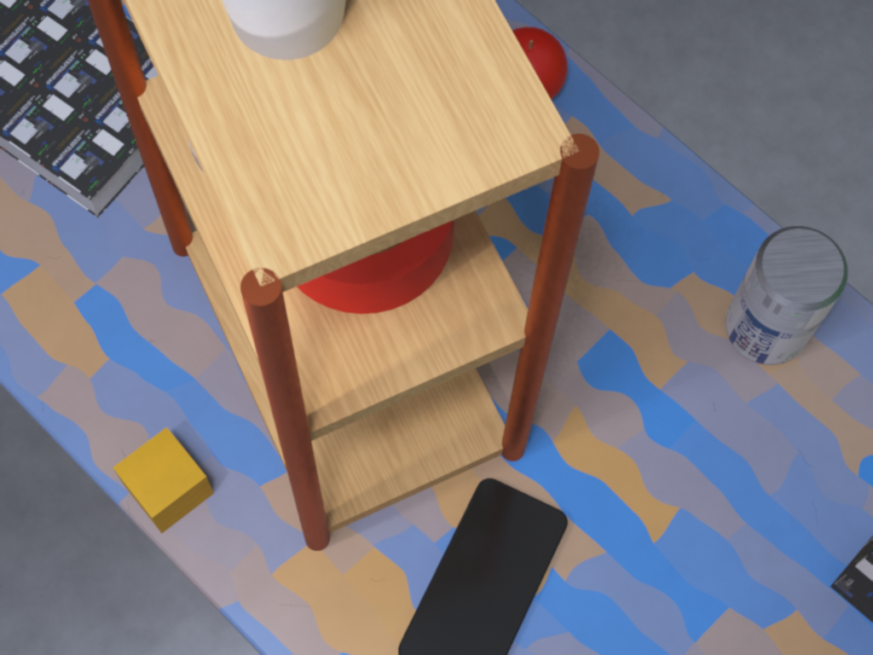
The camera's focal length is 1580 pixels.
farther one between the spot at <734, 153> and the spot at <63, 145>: The spot at <734, 153>
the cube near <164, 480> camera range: 1.14 m
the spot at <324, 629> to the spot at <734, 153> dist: 1.36 m
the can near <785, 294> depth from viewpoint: 1.12 m
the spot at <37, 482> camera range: 2.12 m
